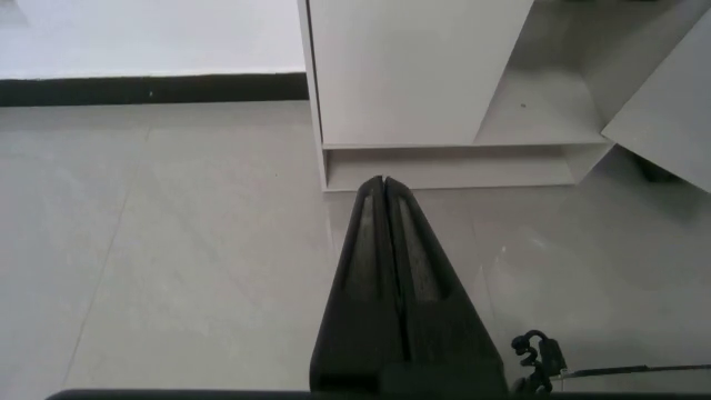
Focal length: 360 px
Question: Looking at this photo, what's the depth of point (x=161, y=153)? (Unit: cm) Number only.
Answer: 70.1

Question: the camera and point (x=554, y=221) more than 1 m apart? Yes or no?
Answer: No.

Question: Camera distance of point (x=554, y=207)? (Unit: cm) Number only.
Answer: 66.0

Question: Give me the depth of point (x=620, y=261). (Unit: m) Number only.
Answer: 0.608

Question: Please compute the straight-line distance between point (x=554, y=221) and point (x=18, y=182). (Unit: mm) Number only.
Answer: 975

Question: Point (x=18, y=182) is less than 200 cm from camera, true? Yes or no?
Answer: Yes.

